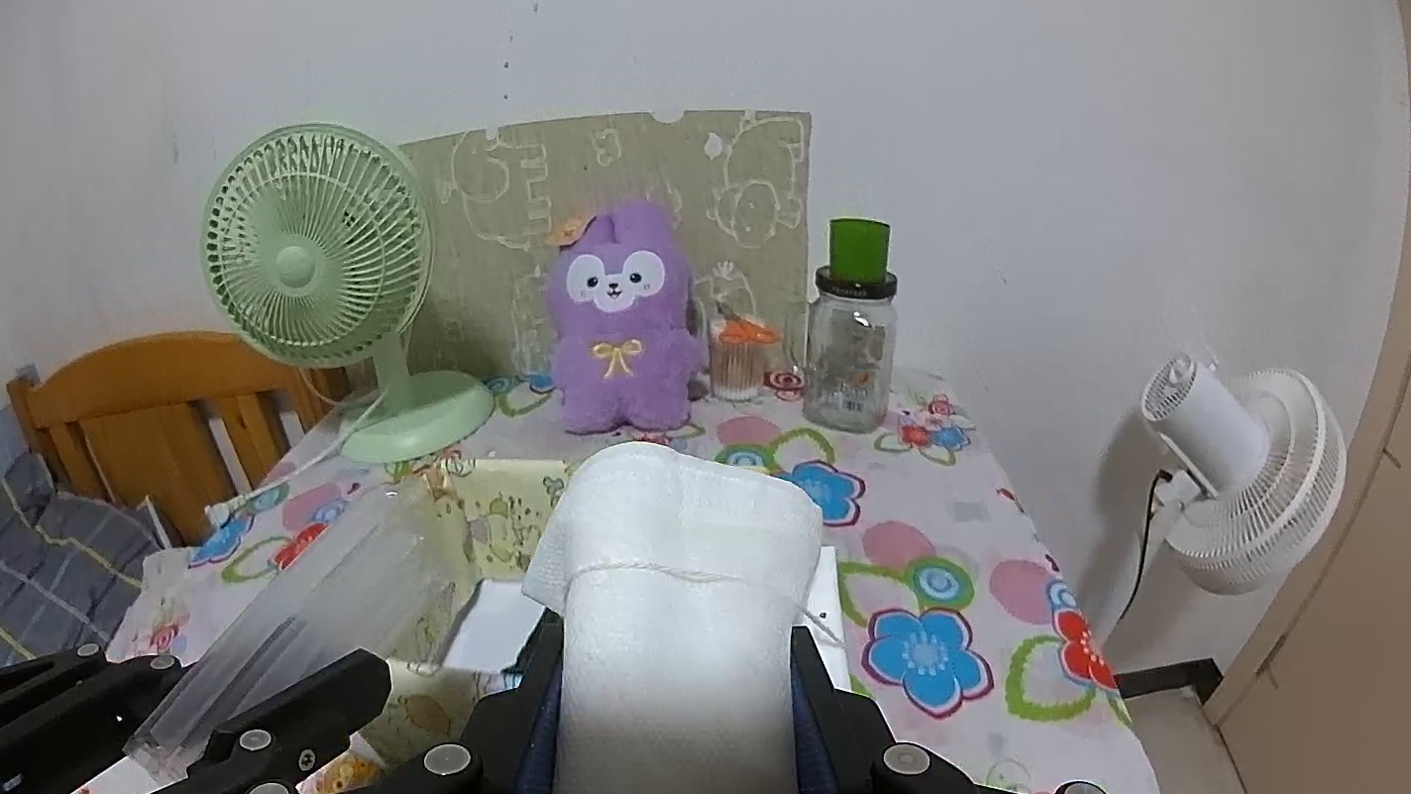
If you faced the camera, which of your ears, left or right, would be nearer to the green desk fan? right
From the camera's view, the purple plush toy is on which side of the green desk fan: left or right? right
